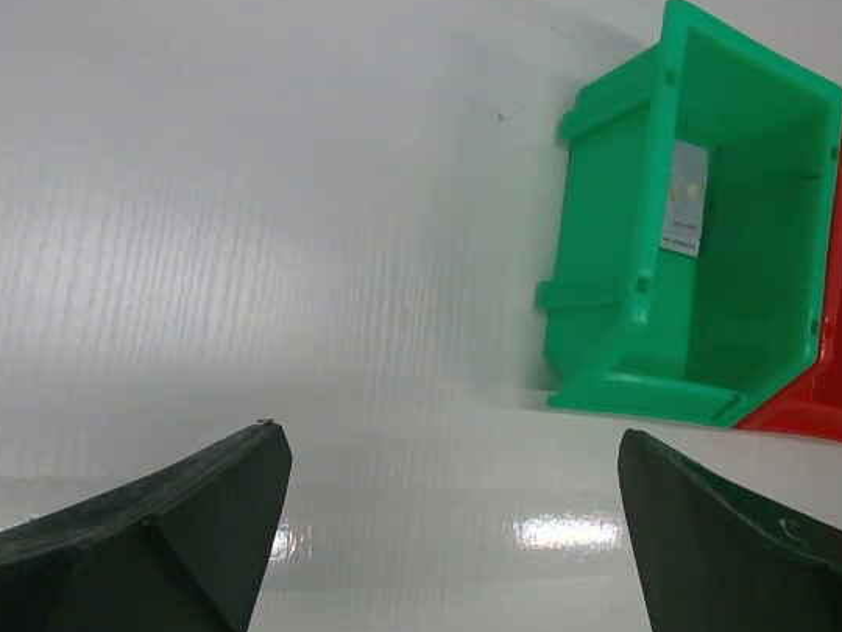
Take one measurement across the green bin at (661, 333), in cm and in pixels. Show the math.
Real size ≈ 13.0 cm
Opposite edges: (564, 196), (829, 228)
Apparent size = sqrt((829 - 564)^2 + (228 - 196)^2) = 267 px
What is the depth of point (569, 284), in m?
0.289
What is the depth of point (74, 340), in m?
0.228
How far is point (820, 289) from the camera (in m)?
0.297
